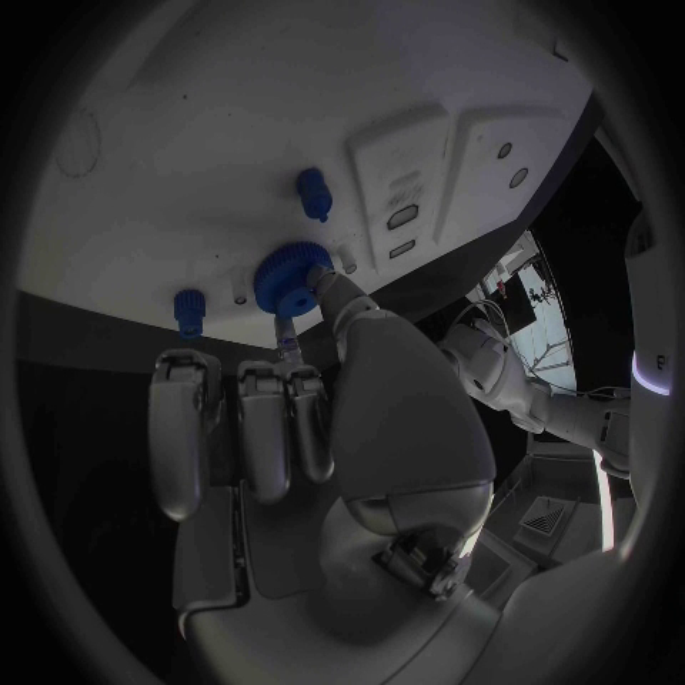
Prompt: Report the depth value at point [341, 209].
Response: 0.102 metres

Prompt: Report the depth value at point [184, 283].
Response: 0.094 metres

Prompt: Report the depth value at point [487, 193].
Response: 0.112 metres

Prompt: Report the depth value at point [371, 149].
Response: 0.067 metres

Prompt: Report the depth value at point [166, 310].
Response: 0.102 metres

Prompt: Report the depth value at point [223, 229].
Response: 0.080 metres

